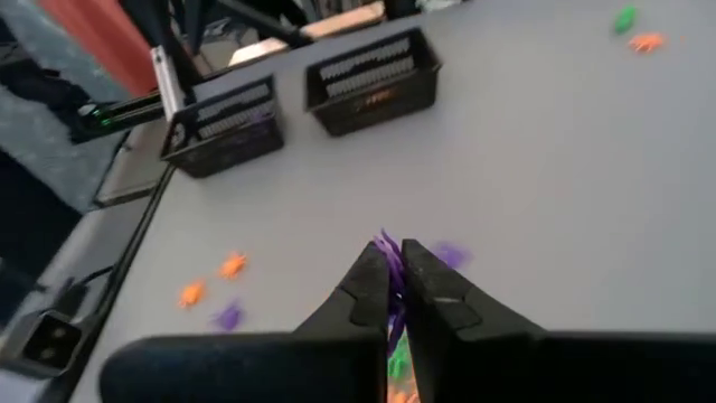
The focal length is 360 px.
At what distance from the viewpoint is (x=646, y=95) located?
12.95 inches

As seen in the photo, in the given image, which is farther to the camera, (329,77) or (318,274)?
(329,77)

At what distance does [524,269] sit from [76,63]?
2.525 m

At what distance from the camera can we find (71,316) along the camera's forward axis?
338 mm

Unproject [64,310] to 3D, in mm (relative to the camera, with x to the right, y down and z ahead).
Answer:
(-269, 102, 332)

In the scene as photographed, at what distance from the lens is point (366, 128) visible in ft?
1.395

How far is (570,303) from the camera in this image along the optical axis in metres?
0.236

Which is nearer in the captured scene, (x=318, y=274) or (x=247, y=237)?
(x=318, y=274)

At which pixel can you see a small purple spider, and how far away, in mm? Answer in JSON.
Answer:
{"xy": [388, 256], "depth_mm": 92}

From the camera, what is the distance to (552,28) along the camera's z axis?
443 mm

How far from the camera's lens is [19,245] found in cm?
165.7

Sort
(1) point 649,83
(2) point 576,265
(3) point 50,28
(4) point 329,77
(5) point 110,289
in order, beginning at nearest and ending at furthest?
(2) point 576,265 → (1) point 649,83 → (5) point 110,289 → (4) point 329,77 → (3) point 50,28

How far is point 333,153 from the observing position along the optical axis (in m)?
0.412

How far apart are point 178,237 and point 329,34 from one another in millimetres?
402

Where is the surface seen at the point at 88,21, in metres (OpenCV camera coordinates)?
(-1.652, -1.100, 2.222)

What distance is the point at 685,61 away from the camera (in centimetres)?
34.2

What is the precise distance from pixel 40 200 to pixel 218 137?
191.2 cm
